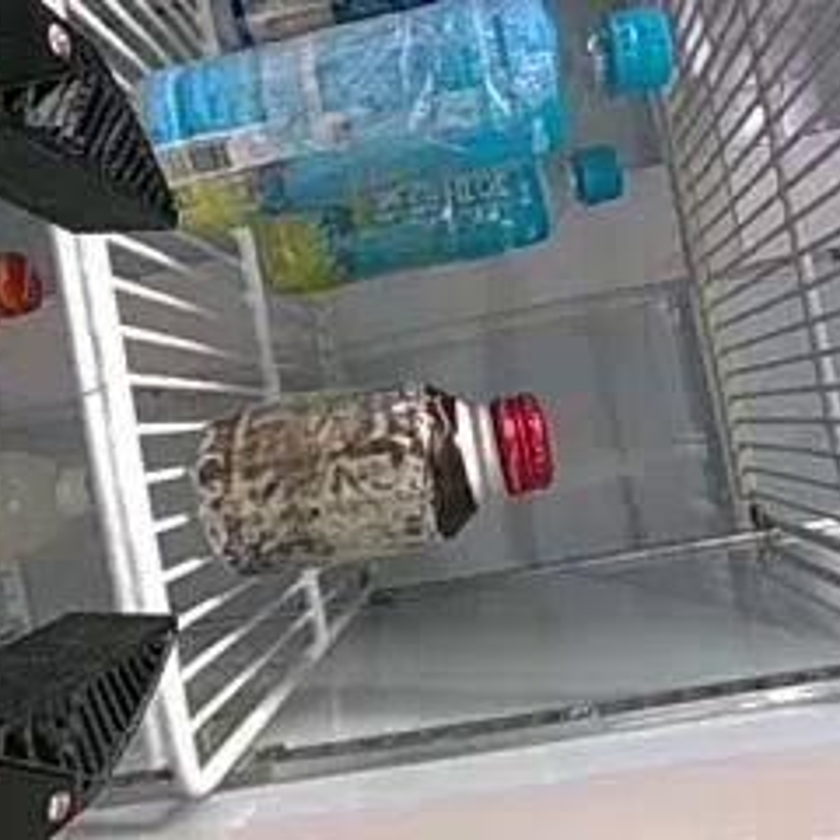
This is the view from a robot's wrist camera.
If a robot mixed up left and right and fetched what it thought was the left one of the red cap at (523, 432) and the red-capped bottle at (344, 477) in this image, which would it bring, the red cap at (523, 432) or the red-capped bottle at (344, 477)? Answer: the red cap
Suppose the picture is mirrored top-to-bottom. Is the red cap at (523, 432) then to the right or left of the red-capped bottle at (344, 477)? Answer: right
